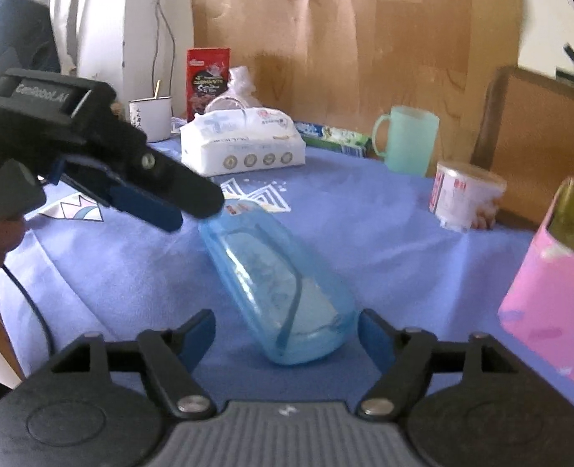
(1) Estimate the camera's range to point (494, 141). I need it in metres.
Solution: Its depth is about 0.407 metres.
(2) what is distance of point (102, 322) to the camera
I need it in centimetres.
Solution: Roughly 14.6 centimetres from the viewpoint.
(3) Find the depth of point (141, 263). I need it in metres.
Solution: Point (141, 263) sits about 0.200 metres away.
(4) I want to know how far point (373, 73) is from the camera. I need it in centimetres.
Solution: Approximately 50.9 centimetres.
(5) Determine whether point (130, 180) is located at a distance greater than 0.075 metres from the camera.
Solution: yep
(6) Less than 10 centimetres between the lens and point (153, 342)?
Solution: yep
